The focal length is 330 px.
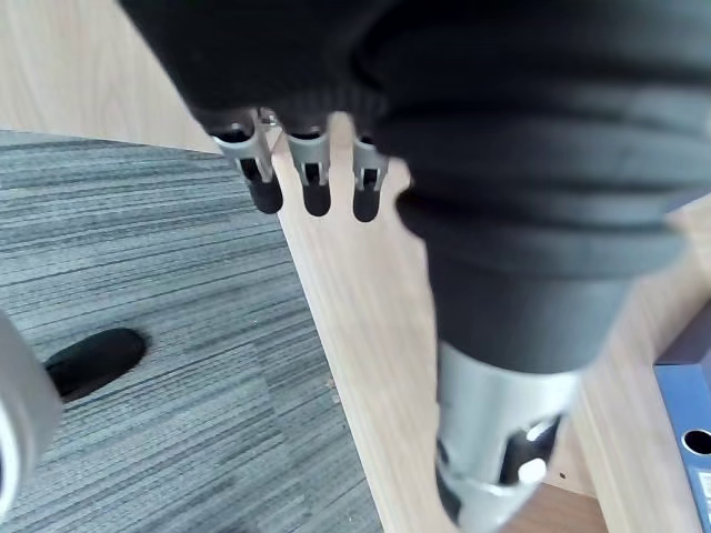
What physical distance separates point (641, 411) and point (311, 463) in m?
0.48

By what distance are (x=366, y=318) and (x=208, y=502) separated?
360mm

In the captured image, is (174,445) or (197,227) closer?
(174,445)

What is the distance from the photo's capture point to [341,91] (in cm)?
5.8

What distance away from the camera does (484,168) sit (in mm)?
49

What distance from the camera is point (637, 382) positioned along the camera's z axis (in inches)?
11.20

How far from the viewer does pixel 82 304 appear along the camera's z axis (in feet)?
1.50

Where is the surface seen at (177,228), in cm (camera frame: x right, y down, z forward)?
(-29.9, -7.5, 53.5)

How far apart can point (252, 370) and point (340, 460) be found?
227mm

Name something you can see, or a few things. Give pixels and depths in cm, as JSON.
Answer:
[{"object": "blue folder", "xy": [689, 443], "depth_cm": 29.0}]

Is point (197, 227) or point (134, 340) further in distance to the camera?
point (197, 227)

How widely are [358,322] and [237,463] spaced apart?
286 mm

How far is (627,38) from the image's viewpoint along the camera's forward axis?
0.118ft

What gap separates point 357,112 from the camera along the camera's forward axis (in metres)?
0.06

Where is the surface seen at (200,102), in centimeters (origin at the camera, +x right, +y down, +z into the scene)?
(-3.3, -3.5, 6.7)

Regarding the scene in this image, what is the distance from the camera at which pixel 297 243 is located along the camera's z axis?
0.59 meters

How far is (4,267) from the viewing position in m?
0.42

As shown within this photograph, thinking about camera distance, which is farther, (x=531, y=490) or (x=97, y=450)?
(x=97, y=450)
